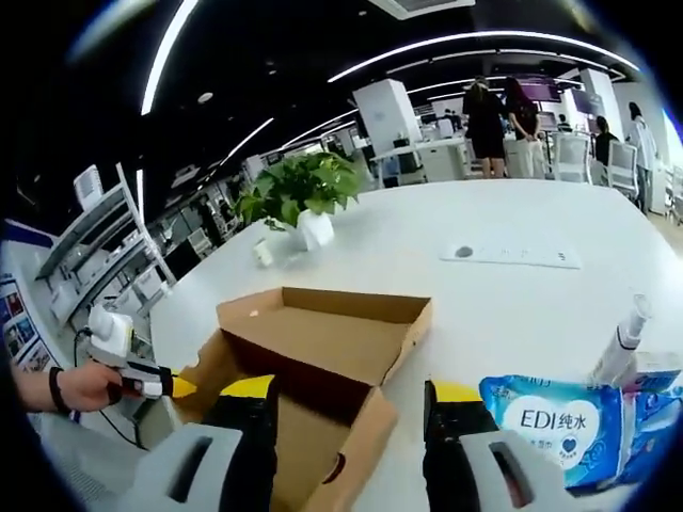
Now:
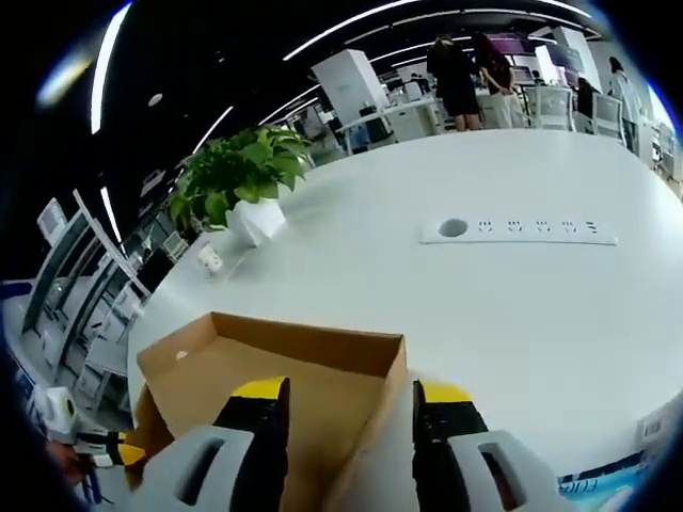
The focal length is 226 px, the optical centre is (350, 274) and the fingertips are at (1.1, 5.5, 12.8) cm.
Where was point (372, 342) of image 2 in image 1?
[407, 302]
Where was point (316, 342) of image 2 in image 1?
[362, 304]
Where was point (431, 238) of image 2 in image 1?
[448, 256]
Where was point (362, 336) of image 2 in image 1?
[399, 298]
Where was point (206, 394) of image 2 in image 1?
[279, 337]
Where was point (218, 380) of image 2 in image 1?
[287, 329]
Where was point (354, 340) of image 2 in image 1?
[392, 301]
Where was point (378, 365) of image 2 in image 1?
[409, 316]
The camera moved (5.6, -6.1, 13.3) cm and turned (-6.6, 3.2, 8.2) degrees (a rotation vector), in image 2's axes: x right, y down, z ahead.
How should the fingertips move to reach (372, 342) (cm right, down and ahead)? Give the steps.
In image 1: (407, 302)
Lens distortion: small
With the camera's turn undone = (407, 302) rotated by (6.6, -3.2, -8.2) degrees = (395, 268)
Disparity in y = 268 - 342 = -74 px
Pixels from centre = 268 - 274 = -6 px
Depth = (focal length * move down - pixels from centre * move ahead) / disparity = (226 * (-6.1) - (-6) * 13.3) / (-74) = (-1378.6 - (-79.8)) / (-74) = -1298.8 / (-74) = 17.6 cm
Right of the camera: about 1.8 cm
Down from the camera: about 5.5 cm
From the fingertips = (right, down, depth) - fingertips = (1.8, 5.5, 17.6) - (1.1, 5.5, 12.8) = (0.7, 0.0, 4.8) cm
Between the fingers? no
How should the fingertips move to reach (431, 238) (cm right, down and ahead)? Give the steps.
In image 1: (448, 256)
Lens distortion: too large to triangulate
Depth by eye: about 28.7 cm
Right of the camera: about 10.9 cm
Down from the camera: about -4.9 cm
From the fingertips = (right, down, depth) - fingertips = (10.9, -4.9, 28.7) - (1.1, 5.5, 12.8) = (9.8, -10.4, 15.9) cm
Between the fingers? no
